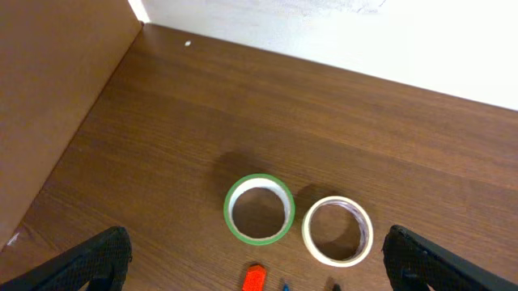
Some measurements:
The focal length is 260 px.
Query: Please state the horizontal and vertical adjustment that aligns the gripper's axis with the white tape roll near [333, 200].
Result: Aligning the claw with the white tape roll near [333, 200] in the gripper's frame takes 4.1in right and 6.3in down.
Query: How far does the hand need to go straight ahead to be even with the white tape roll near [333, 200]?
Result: The white tape roll near [333, 200] is 9.0in ahead.
